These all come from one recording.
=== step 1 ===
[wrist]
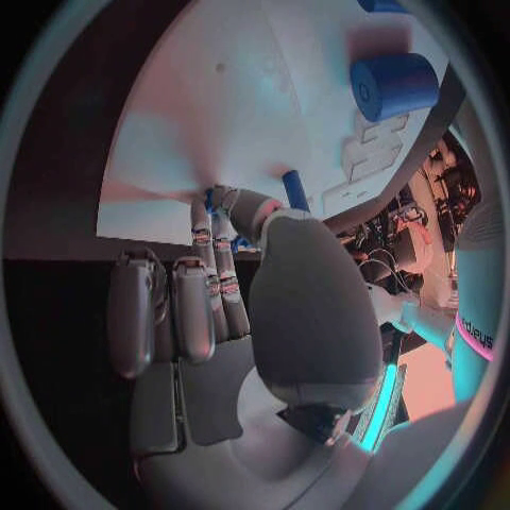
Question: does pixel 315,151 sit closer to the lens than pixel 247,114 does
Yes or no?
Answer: no

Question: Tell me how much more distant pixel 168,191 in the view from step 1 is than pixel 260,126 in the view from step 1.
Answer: 0.024 meters

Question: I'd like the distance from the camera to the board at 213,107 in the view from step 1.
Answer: 0.059 meters

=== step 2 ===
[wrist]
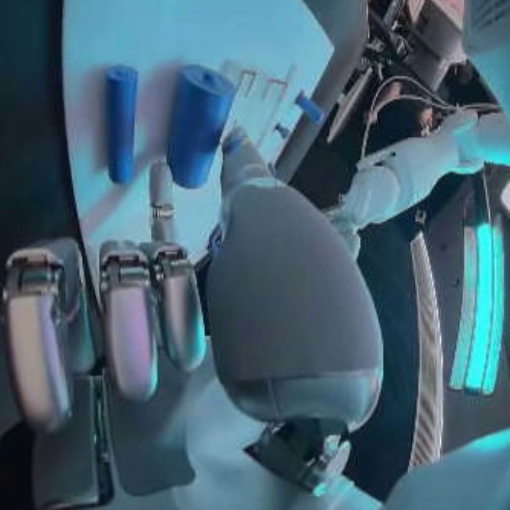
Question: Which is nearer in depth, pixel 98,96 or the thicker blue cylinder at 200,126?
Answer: pixel 98,96

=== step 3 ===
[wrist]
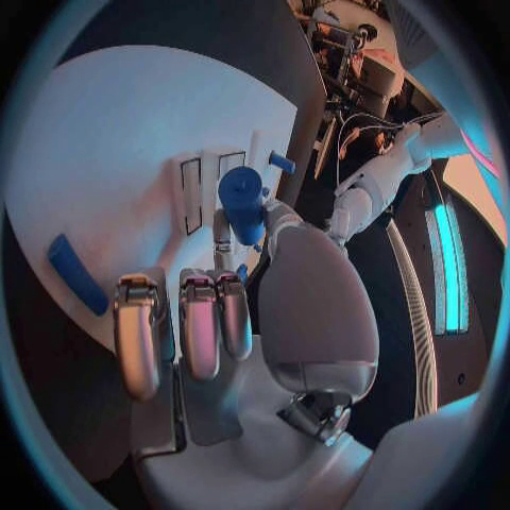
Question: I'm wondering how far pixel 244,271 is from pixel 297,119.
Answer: 0.308 meters

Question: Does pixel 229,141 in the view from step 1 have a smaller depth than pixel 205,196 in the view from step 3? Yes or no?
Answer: yes

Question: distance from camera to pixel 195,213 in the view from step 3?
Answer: 0.119 meters

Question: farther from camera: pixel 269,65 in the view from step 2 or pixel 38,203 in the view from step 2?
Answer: pixel 269,65 in the view from step 2

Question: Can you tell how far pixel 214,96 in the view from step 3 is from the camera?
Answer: 0.089 meters

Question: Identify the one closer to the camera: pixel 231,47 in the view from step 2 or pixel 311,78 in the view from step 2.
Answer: pixel 231,47 in the view from step 2

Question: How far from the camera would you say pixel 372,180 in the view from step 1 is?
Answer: 0.175 meters

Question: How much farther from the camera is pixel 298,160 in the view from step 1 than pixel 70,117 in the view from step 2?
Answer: 0.061 meters

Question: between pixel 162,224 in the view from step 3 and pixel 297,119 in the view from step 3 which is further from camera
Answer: pixel 297,119 in the view from step 3

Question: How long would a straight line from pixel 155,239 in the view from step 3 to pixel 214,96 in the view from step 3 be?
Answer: 0.109 meters

